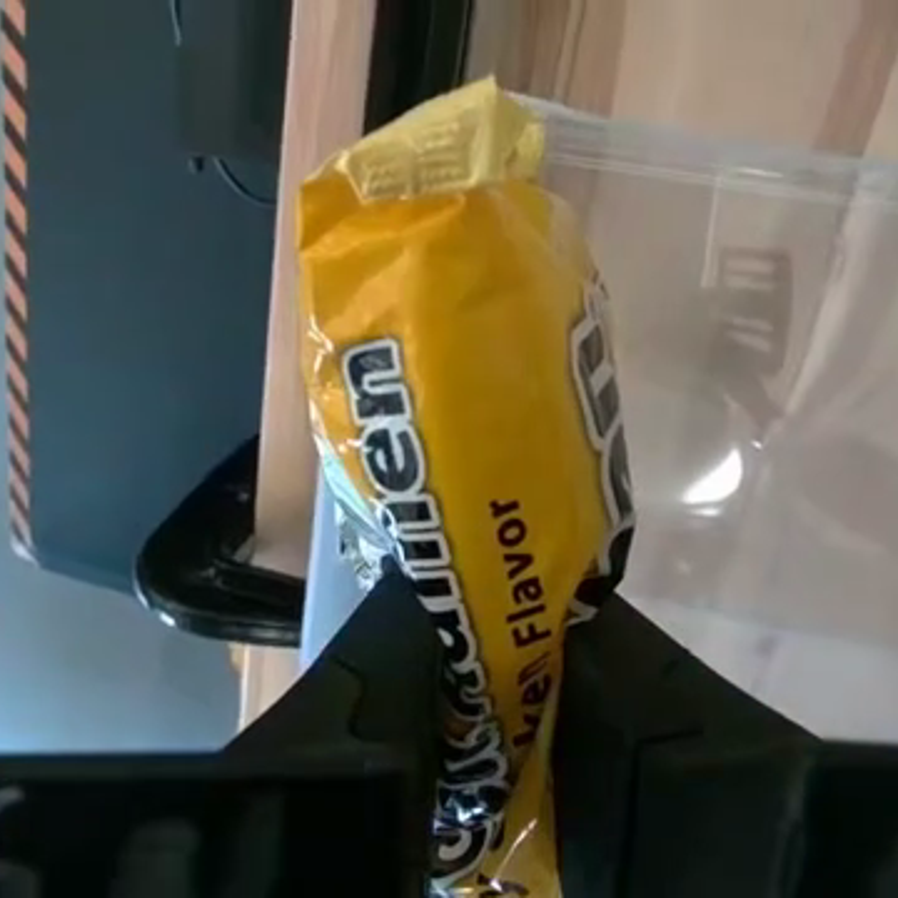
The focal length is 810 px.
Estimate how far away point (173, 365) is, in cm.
112.0
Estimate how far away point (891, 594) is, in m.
0.218
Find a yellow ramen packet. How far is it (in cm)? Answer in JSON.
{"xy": [450, 290], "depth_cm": 7.6}
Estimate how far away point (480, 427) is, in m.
0.078
